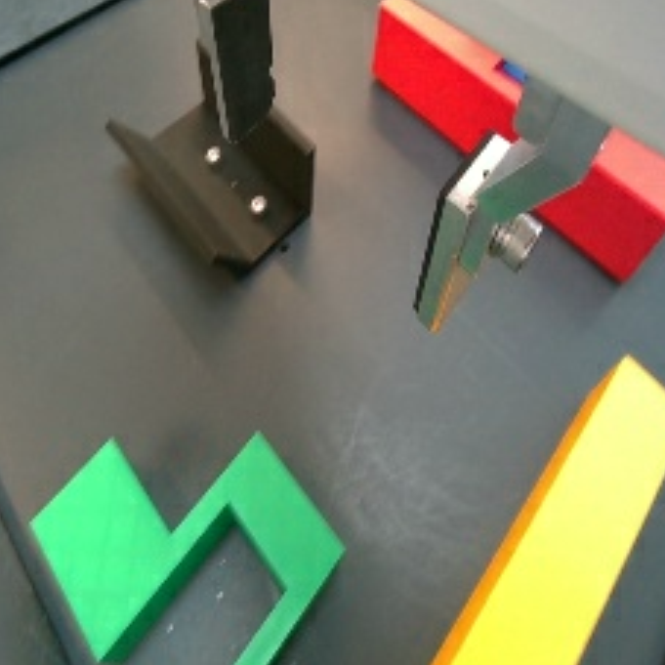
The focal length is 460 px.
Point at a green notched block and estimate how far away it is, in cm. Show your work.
Pixel: (109, 549)
Edges: (49, 559), (342, 547)
Size in the image = √((342 − 49)² + (559 − 547)²) = 293 px
Physical size ≈ 13.4 cm
Distance = focal length × physical size / size in the image = 460 × 13.4 / 293 = 21.0 cm
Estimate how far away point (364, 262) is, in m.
0.318
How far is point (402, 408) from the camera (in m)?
0.274
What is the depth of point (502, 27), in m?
0.063
